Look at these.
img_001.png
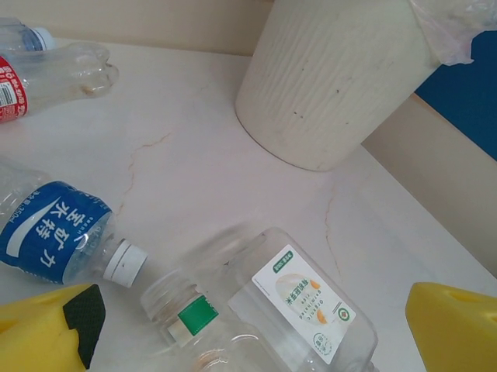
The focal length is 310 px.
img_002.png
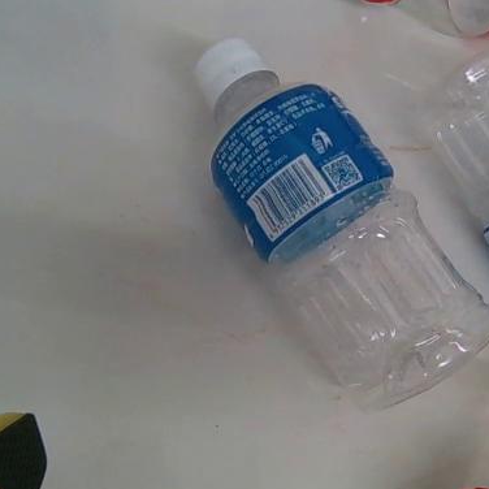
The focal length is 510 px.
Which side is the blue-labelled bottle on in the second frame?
Right
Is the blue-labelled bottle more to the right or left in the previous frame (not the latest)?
Left
